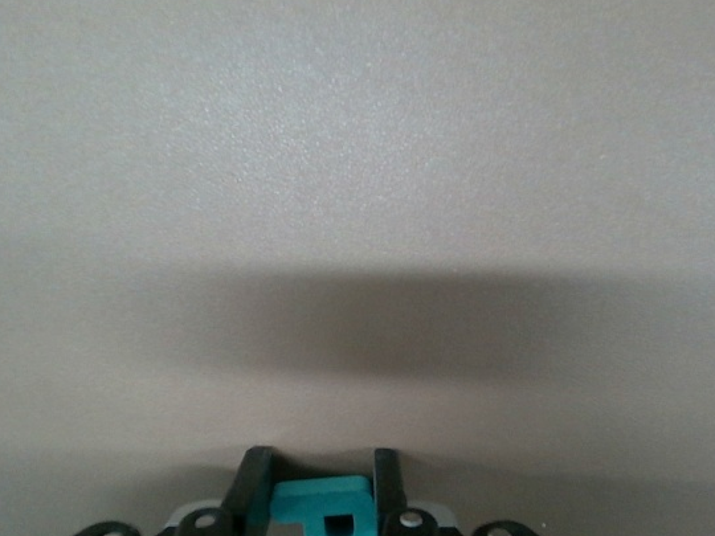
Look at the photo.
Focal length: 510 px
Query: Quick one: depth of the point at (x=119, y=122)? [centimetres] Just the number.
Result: 14.6
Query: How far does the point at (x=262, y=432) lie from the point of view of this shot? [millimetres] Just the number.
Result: 153
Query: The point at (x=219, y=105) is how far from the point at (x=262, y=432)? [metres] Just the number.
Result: 0.096
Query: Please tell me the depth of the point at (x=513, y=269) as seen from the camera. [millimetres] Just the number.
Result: 147
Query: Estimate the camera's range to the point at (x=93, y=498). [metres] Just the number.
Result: 0.157
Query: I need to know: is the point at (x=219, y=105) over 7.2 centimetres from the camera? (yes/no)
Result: yes
